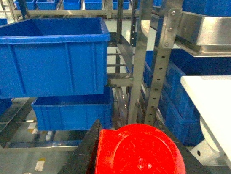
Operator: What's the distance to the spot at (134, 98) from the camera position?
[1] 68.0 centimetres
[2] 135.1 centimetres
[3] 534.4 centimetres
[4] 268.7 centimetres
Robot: 1
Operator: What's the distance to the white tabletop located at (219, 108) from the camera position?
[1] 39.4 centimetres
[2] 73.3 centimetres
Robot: 1
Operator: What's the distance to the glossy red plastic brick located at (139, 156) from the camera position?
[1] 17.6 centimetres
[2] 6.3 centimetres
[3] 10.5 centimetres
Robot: 2
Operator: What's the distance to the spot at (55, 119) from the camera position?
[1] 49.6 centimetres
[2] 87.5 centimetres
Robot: 2
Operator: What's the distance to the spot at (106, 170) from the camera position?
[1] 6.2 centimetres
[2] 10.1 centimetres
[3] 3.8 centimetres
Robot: 1
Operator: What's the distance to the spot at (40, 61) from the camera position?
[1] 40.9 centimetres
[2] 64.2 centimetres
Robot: 1
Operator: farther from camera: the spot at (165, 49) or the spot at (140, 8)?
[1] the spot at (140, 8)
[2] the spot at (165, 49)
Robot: 2
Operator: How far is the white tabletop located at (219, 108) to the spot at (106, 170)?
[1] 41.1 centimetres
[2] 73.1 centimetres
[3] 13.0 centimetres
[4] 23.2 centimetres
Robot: 1
